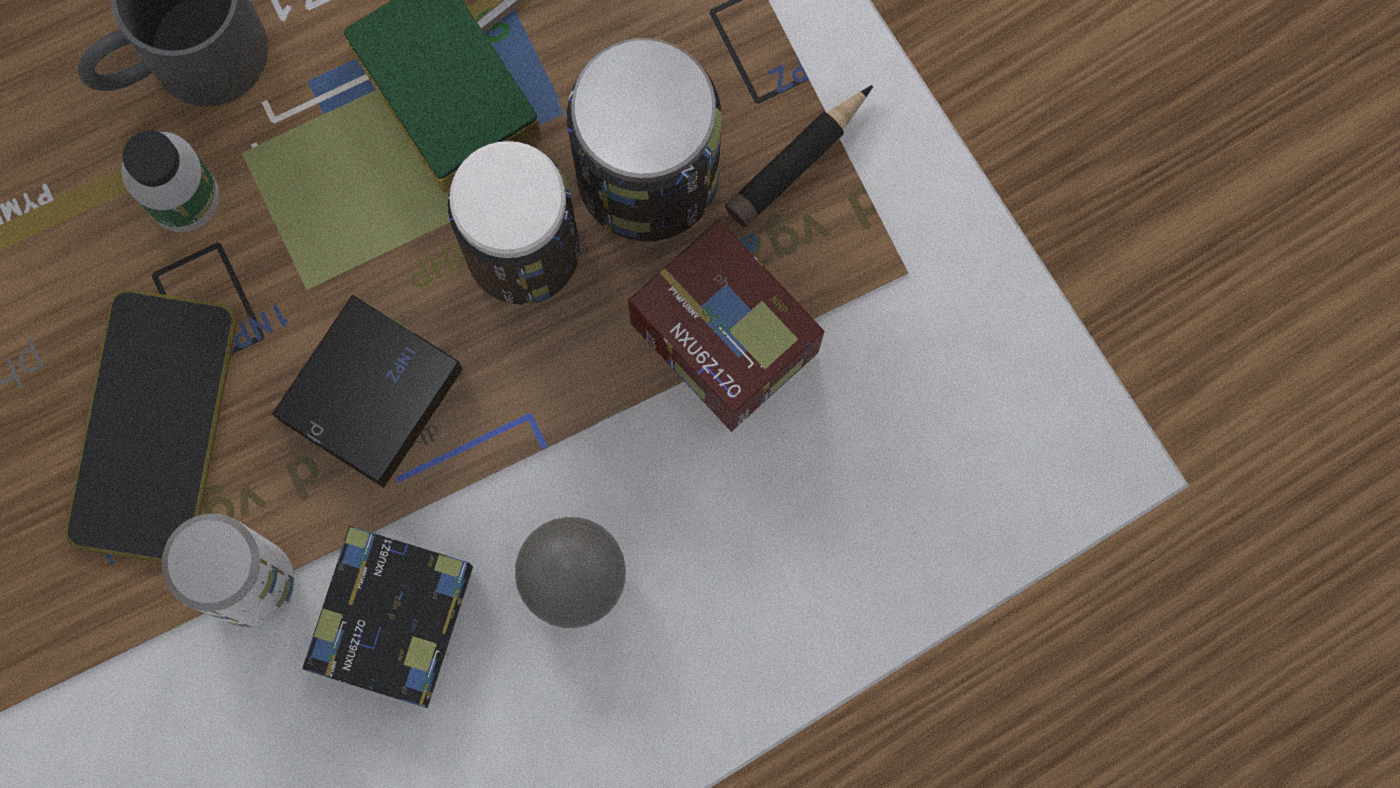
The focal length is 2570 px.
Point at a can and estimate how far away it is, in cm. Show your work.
Location: (227, 571)
Endpoints: (203, 611), (254, 531)
Apparent span = √((254 - 203)² + (611 - 531)²) = 95 px
Actual span ≈ 5.1 cm
Distance from the camera = focal length × actual span / apparent span = 2570 × 5.1 / 95 = 138.0 cm
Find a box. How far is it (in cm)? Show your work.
Location: (368, 390)
Endpoints: (327, 451), (408, 329)
Apparent span = √((408 - 327)² + (451 - 329)²) = 146 px
Actual span ≈ 8.6 cm
Distance from the camera = focal length × actual span / apparent span = 2570 × 8.6 / 146 = 151.4 cm
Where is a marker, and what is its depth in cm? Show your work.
Location: (793, 160)
Endpoints: (733, 218), (872, 86)
Apparent span = √((872 - 733)² + (218 - 86)²) = 192 px
Actual span ≈ 11.9 cm
Distance from the camera = focal length × actual span / apparent span = 2570 × 11.9 / 192 = 159.3 cm
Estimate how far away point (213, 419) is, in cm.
153.1
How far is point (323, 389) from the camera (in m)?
1.514
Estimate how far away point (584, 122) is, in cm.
141.1
